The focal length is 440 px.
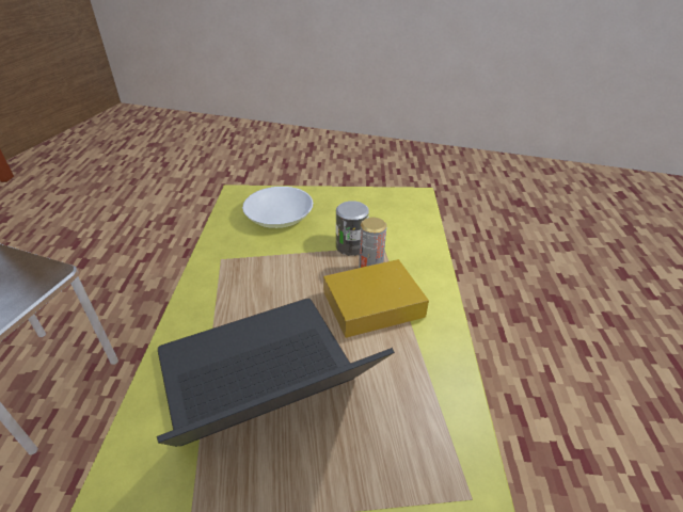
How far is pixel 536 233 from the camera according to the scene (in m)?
2.324

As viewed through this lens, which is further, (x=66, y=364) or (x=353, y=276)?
(x=66, y=364)

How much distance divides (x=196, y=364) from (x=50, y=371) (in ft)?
3.931

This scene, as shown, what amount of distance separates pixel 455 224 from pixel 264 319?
1710 millimetres

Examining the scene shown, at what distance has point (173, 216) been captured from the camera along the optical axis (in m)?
2.427

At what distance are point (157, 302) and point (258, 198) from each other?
98.0cm

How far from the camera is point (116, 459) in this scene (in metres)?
0.654

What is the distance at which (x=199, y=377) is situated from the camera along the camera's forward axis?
75.7 cm

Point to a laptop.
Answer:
(251, 369)

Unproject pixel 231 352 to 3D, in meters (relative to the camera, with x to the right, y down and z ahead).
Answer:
(-0.203, 0.178, 0.802)

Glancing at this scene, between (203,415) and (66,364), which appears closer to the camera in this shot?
(203,415)

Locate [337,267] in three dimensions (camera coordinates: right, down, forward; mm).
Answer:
(-9, 26, 1013)

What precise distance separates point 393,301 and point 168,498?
0.496 meters

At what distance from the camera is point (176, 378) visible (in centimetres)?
75.5

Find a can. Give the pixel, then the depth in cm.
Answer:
[371, 241], 91.2 cm

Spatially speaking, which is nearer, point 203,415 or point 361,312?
point 203,415

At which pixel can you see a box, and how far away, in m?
(374, 298), 0.867 m

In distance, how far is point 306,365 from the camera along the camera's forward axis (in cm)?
78.4

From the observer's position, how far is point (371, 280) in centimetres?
90.8

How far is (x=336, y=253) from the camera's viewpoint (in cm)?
105.3
